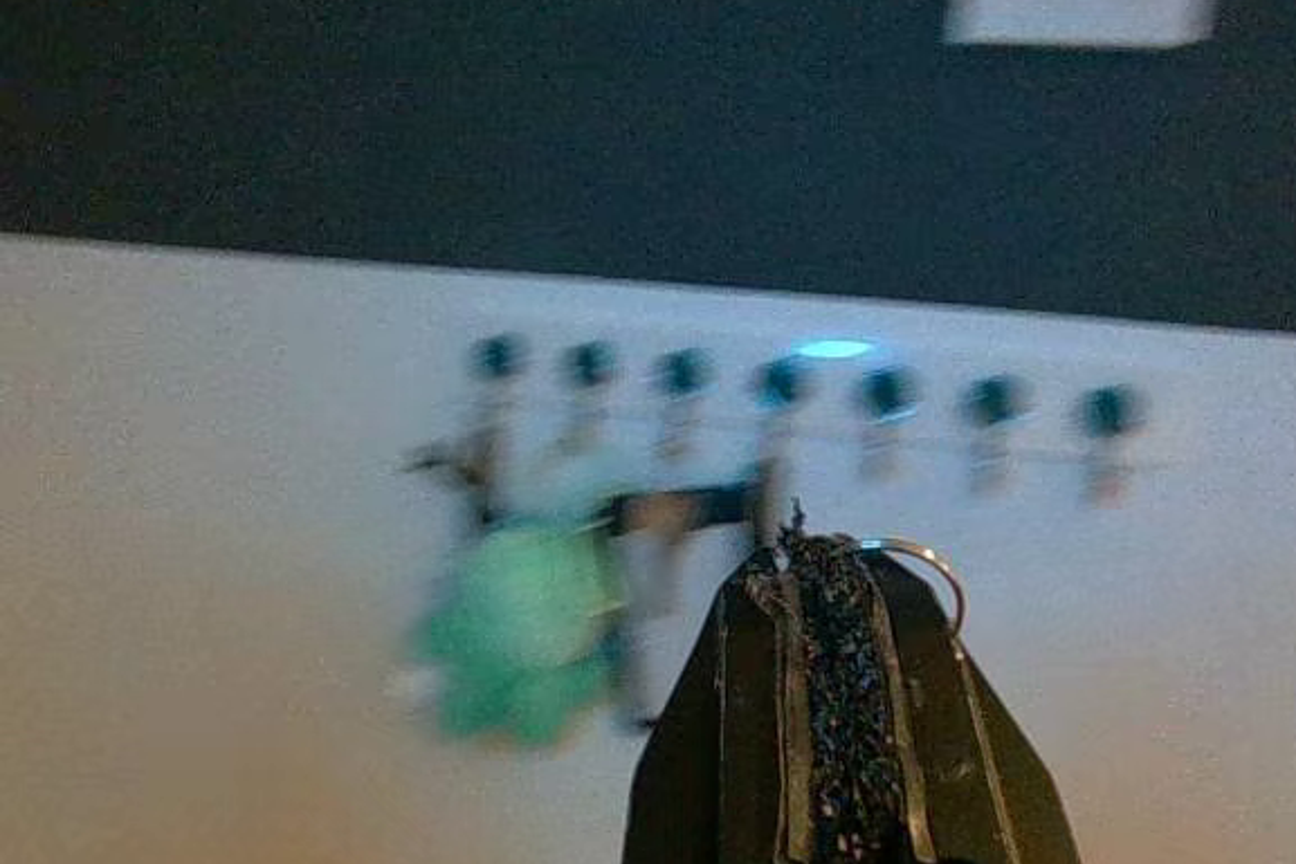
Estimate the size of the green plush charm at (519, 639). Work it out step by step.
Physical size: about 8.0 cm
Opposite edges: (508, 730), (534, 523)
Apparent size = sqrt((534 - 508)^2 + (730 - 523)^2) = 209 px
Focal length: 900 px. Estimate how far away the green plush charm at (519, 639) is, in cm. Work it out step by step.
Depth = focal length * physical size / apparent size = 900 * 8.0 / 209 = 34.4 cm
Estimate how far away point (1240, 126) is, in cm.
30.7
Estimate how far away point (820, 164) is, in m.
0.332
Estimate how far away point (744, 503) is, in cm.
33.6
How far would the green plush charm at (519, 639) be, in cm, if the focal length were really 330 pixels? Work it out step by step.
Depth = focal length * physical size / apparent size = 330 * 8.0 / 209 = 12.6 cm
